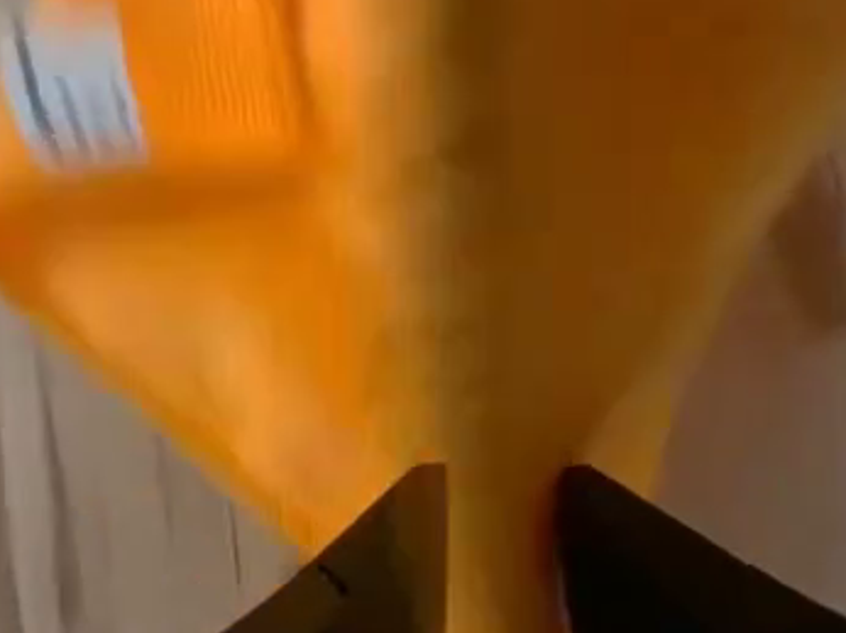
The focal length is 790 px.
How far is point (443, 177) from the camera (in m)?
0.131
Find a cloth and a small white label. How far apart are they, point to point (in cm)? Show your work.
Cloth: at (382, 235), depth ≈ 13.5 cm
Small white label: at (62, 52), depth ≈ 15.1 cm
Gap across the image ≈ 7.4 cm
Depth gap = 15.1 − 13.5 = 1.6 cm
Total distance = √(gap across the image² + depth gap²) = √(7.4² + 1.6²) = 7.6 cm
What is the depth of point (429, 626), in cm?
7.4
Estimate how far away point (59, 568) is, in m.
0.158
